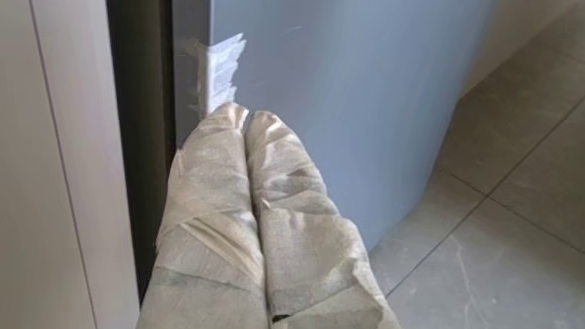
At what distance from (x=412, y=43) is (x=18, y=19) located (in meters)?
0.533

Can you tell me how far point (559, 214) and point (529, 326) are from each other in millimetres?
299

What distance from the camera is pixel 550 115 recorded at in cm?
165.9

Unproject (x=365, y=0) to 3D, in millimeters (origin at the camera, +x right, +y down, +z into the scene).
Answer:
(70, -169, 701)

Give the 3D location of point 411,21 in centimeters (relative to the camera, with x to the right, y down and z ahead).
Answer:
(13.6, -17.2, 82.8)

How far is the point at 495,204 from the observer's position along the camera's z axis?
1430mm

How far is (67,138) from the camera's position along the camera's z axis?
569 mm

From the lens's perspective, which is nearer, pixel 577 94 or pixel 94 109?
pixel 94 109

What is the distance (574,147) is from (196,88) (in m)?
1.233

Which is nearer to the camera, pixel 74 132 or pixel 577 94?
pixel 74 132

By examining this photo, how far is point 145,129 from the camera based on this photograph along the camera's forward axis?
65.8cm

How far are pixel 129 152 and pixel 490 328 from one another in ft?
2.581

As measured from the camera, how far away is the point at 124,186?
2.242 feet

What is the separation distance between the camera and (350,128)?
852 millimetres

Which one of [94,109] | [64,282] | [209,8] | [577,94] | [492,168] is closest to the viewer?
[209,8]

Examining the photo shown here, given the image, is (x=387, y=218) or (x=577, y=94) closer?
(x=387, y=218)

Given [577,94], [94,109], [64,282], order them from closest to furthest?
1. [94,109]
2. [64,282]
3. [577,94]

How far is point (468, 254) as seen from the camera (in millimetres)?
1329

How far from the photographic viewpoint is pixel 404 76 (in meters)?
0.906

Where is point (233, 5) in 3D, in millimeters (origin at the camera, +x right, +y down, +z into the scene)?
(-49, -126, 524)

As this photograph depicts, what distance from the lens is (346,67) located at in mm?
750

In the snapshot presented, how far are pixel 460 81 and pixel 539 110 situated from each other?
0.624 meters

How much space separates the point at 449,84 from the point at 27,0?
2.488ft
